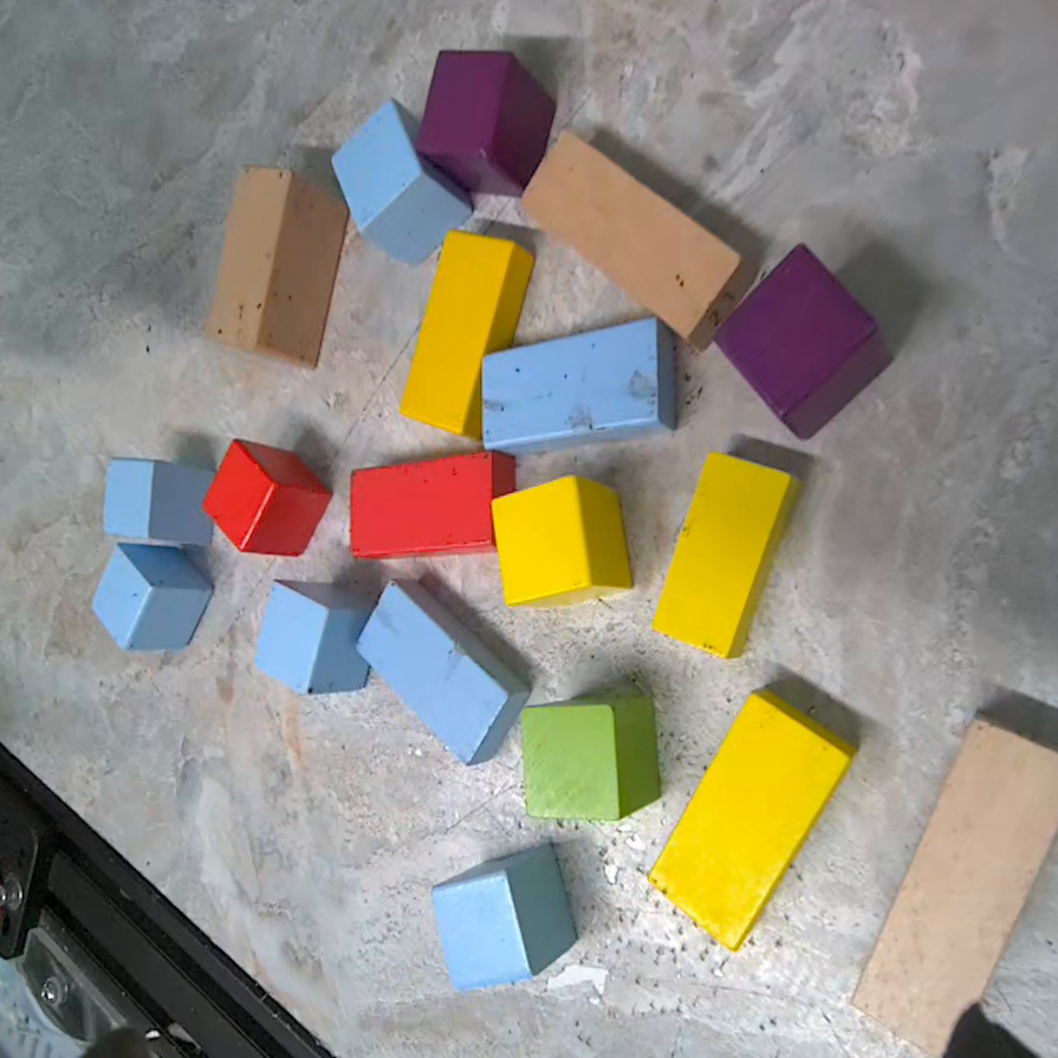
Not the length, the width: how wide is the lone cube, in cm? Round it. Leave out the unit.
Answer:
4
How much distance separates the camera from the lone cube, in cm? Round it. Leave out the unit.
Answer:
24
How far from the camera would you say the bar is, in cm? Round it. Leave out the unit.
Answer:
26
